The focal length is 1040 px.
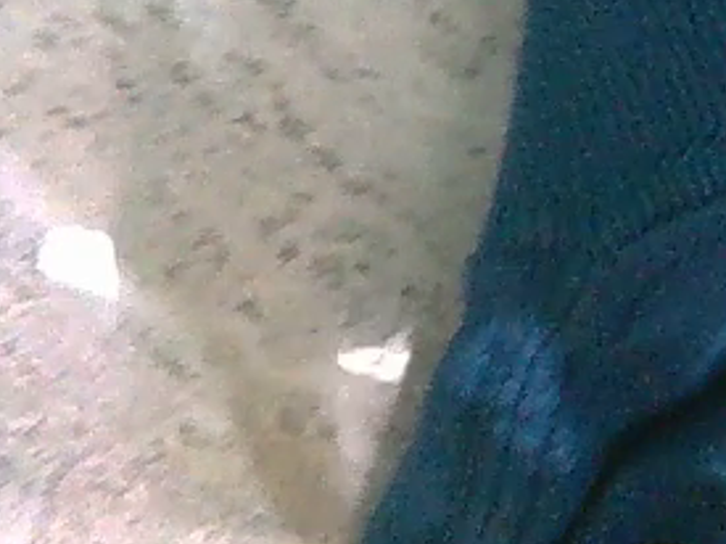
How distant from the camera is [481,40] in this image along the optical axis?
7.7 centimetres

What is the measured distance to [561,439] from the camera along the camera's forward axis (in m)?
0.082

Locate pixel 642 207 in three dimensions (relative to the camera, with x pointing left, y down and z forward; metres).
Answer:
(-0.020, -0.005, 0.073)

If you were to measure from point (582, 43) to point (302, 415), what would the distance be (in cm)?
4.3

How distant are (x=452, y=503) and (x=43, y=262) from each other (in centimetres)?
3.9

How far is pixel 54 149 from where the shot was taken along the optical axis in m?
0.083

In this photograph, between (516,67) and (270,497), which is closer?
(516,67)

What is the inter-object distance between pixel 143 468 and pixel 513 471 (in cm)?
3.6

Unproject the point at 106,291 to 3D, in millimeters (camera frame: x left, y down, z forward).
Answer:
(21, 2, 89)

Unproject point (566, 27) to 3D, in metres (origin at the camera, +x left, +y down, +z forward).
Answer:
(-0.014, -0.017, 0.072)

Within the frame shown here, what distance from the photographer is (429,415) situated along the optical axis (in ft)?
0.282

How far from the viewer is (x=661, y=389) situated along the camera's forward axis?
0.267 feet

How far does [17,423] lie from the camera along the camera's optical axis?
96 mm

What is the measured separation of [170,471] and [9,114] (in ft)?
0.117

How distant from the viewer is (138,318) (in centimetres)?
9.1

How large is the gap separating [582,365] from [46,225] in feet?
0.146

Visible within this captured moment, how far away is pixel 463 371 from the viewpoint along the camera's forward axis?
81mm

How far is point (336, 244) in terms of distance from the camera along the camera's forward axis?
0.086m

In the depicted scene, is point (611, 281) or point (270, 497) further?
point (270, 497)

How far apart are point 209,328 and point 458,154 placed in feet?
0.087
